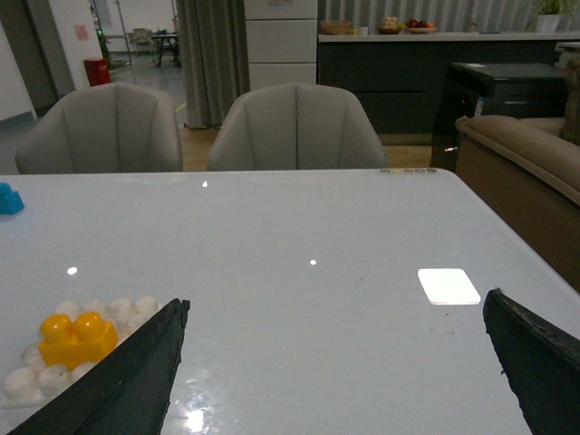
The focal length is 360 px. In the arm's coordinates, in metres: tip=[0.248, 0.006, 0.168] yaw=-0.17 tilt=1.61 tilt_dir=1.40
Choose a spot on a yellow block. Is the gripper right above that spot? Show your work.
Yellow block: pixel (76, 339)
Where the gripper would land: below the picture
Error right in the picture ~ -0.234 m
Error up in the picture ~ 0.188 m
Picture right, in the arm's axes = (cos(yaw), sin(yaw)) = (cos(-0.17), sin(-0.17)) = (0.986, -0.169)
Picture up, in the arm's axes = (-sin(yaw), cos(yaw)) = (0.169, 0.986)
Move = error right * picture right + error up * picture up = -0.234 * (0.986, -0.169) + 0.188 * (0.169, 0.986) = (-0.199, 0.225) m
Target = tip + move = (0.248, 0.006) + (-0.199, 0.225) = (0.049, 0.231) m
Distance to move = sqrt((-0.199)**2 + 0.225**2) = 0.300 m
Lined up (within 0.02 m)? 0.300 >= 0.02, so no
